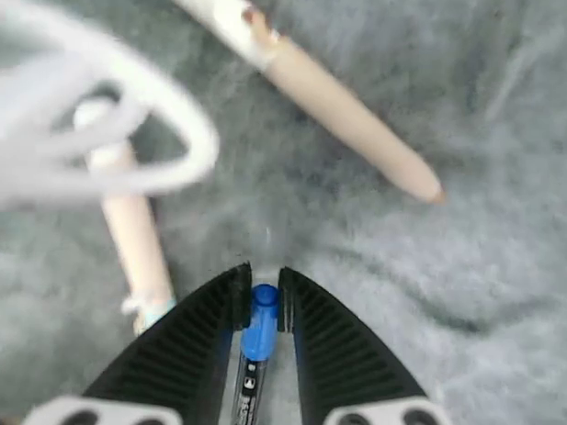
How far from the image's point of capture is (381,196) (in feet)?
0.43

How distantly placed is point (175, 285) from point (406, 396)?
91 mm

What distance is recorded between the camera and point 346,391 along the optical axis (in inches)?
3.33

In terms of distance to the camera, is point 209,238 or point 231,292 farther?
point 209,238

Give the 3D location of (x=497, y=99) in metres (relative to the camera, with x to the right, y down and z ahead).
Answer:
(0.061, -0.032, 0.117)

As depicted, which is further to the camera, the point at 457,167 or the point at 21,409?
the point at 21,409

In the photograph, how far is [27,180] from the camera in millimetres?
130

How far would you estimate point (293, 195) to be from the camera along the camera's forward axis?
132 millimetres

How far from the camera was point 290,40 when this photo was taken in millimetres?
110

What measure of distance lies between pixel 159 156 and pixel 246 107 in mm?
31

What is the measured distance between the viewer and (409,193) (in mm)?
132

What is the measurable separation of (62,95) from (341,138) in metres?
0.08

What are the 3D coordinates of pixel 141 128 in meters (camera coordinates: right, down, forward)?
(-0.041, -0.024, 0.122)

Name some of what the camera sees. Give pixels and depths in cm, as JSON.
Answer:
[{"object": "blue pen", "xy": [257, 327], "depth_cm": 12.2}]

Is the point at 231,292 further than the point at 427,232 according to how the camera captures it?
No

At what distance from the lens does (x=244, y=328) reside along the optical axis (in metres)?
0.12

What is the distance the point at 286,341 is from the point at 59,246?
88 mm

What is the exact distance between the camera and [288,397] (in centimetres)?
17.8
